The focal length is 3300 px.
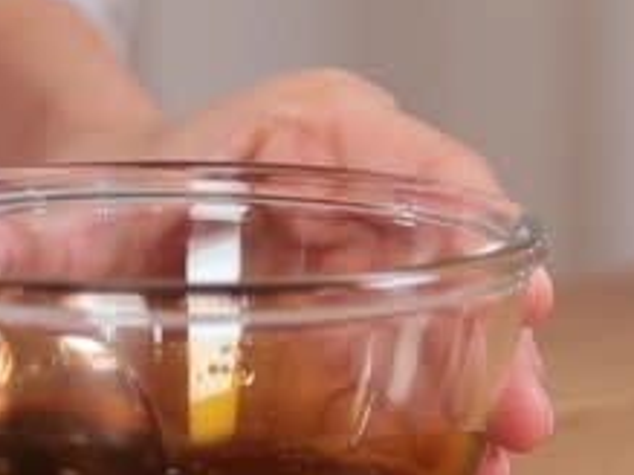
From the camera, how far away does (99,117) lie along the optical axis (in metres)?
1.23

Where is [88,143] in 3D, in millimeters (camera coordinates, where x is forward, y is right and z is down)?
(1168, -81, -33)

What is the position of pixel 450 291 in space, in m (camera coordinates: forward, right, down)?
(0.76, 0.03, 0.01)

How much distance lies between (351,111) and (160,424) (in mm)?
274

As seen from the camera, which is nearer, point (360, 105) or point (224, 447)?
point (224, 447)

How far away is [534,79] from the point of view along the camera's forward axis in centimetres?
269

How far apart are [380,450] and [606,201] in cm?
190

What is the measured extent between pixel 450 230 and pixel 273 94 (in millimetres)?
165

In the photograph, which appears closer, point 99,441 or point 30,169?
point 99,441

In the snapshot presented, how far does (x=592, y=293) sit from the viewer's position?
51.2 inches

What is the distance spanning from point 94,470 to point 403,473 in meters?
0.08

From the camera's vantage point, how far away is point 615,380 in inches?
44.4

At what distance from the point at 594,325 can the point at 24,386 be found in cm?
53

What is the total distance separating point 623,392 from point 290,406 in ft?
1.26

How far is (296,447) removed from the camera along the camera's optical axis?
738mm

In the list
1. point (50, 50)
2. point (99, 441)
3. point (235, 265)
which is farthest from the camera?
point (50, 50)

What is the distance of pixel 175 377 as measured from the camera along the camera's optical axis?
2.39 feet

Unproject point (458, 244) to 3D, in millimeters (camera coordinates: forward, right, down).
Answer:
(846, 36, 2)

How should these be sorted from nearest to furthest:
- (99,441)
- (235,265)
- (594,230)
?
(99,441), (235,265), (594,230)

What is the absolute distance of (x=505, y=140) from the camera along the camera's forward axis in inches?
107

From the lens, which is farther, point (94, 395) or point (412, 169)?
point (412, 169)

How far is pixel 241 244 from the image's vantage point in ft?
2.88

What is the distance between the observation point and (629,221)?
2610mm
